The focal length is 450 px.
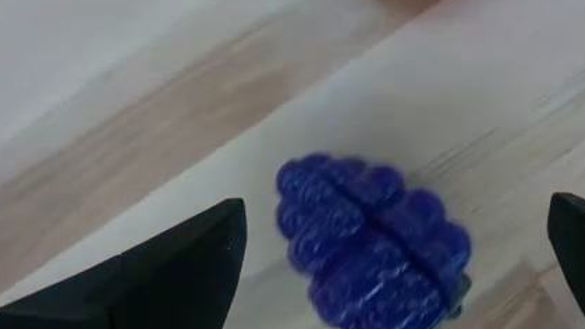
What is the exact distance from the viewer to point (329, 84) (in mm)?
151

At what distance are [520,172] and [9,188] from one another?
18.2cm

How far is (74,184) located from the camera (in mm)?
173

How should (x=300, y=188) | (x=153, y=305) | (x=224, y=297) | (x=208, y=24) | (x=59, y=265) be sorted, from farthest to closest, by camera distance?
1. (x=59, y=265)
2. (x=208, y=24)
3. (x=300, y=188)
4. (x=224, y=297)
5. (x=153, y=305)

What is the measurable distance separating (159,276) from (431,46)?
0.111 meters

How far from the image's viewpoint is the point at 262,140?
159 mm

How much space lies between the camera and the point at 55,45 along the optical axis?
6.49 inches

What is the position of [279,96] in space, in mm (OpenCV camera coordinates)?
(-4, -23, 155)

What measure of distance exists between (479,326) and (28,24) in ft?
0.626

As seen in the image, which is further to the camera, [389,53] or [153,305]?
[389,53]

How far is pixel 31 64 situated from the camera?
0.550ft

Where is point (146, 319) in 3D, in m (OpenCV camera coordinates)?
(-0.021, 0.023, 0.071)

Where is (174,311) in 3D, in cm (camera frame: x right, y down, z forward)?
(-1.9, 2.4, 7.9)

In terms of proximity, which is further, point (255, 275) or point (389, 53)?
point (255, 275)

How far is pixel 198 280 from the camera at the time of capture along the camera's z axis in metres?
0.086

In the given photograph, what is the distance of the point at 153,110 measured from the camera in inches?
6.43

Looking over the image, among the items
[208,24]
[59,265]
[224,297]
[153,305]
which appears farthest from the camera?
[59,265]

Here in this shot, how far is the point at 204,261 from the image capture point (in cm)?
8.8

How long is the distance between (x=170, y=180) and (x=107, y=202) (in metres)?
0.025

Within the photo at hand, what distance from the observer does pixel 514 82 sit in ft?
0.463

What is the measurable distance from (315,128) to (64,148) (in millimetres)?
90

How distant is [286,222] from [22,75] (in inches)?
4.31

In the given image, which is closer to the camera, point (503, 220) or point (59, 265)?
point (503, 220)
